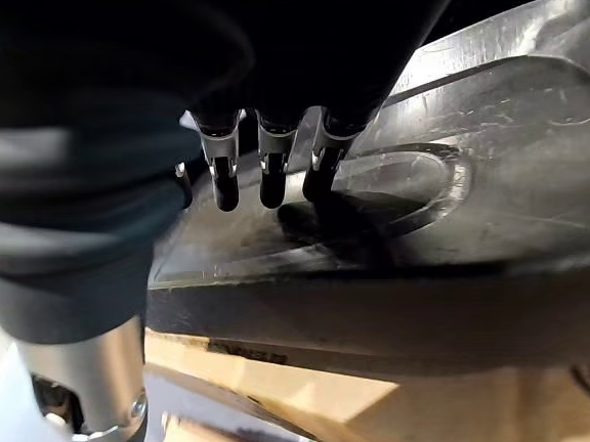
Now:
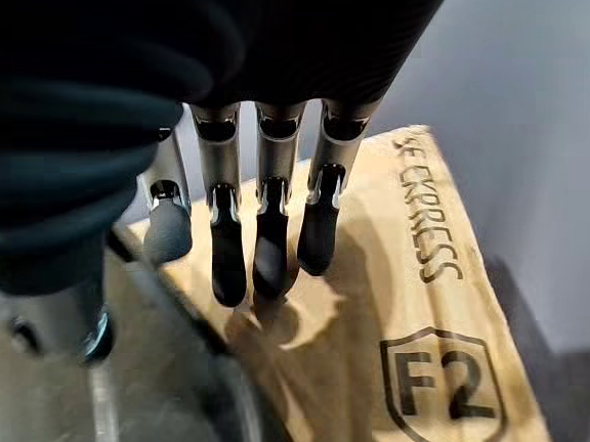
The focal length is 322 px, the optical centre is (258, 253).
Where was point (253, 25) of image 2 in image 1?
on the gripper
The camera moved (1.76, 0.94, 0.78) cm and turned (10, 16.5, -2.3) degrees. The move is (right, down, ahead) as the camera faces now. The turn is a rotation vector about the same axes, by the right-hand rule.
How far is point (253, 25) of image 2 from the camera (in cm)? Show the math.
Same point in image 1: it moves with the camera, so can't triangulate
Depth by eye ≈ 6.0 cm
